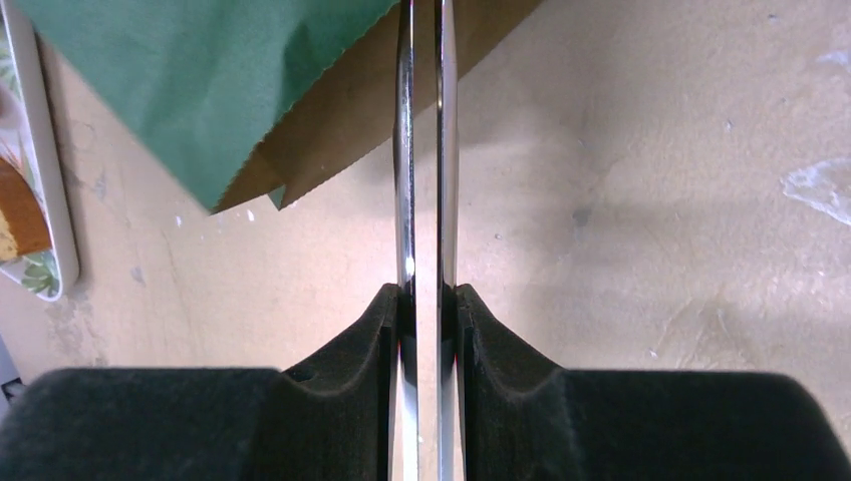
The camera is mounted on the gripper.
What distance is the floral tray located at [45, 271] from the robot's fingertips? Tell me briefly.
17.0 in in a straight line.
Measure the sideways offset of the brown slice located at [25, 235] from the jaws. Tell me briefly.
13.2 in to the left.
How far does the hand have to reach forward to get level with the brown slice located at [25, 235]? Tell me briefly.
Roughly 5.8 in ahead of the tips.
